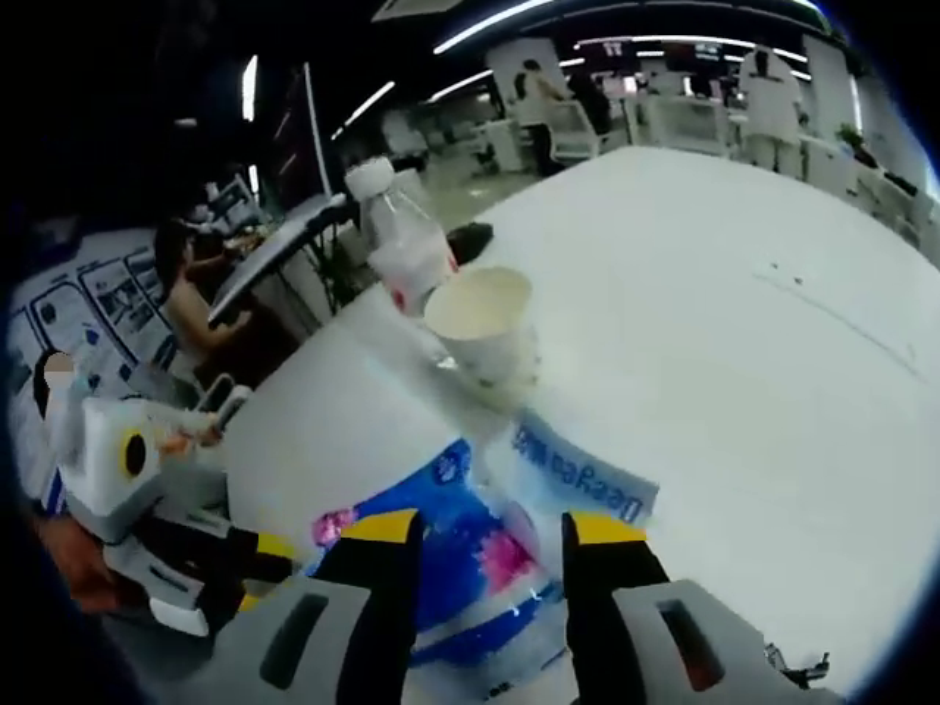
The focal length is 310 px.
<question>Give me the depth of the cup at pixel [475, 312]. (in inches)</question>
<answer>About 7.1 inches.</answer>
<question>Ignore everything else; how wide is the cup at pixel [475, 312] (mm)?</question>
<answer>Maybe 54 millimeters.</answer>
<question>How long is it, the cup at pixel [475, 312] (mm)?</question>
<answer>close to 78 millimeters</answer>
